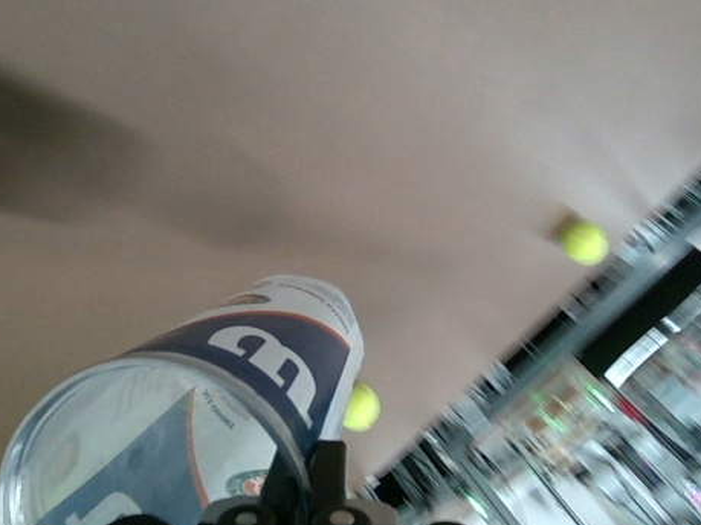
### I need to know which of the spot at 90,402 and the can located at 205,405 is farther from the camera.
can located at 205,405

### closer to camera: the spot at 454,376 or the spot at 336,415?
spot at 336,415

### Tell me the distance from the viewpoint to the spot at 179,495. In centimeters, please. Leave out the unit.
18

